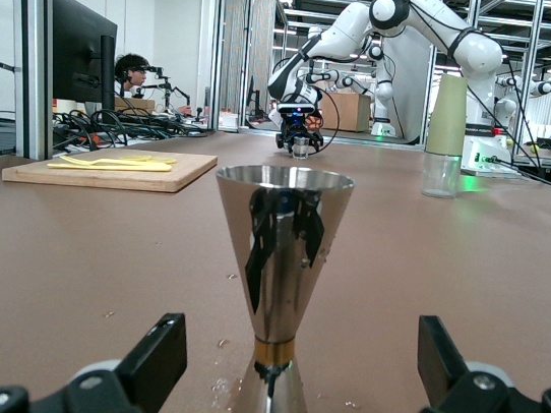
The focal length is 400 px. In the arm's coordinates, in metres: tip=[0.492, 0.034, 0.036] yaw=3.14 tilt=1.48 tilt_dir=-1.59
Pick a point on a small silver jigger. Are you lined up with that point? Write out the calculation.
Small silver jigger: at (283, 210)
Where the gripper would land if it went straight down: (300, 368)
Error right in the picture ≈ -0.009 m
Error up in the picture ≈ -0.025 m, ignoring height (the point only appears above the landing spot because of the viewpoint)
Picture right, in the arm's axes = (cos(yaw), sin(yaw)) = (cos(3.14), sin(3.14)) = (-1.000, 0.002)
Picture up, in the arm's axes = (-sin(yaw), cos(yaw)) = (-0.002, -1.000)
Move = error right · picture right + error up · picture up = -0.009 · (-1.000, 0.002) + (-0.025) · (-0.002, -1.000) = (0.009, 0.025) m
Goal = tip + move = (0.492, 0.034) + (0.009, 0.025) = (0.501, 0.059) m
Length of the move = √(0.009² + 0.025²) = 0.027 m
Lined up (within 0.02 m)? 0.027 ≥ 0.02, so no
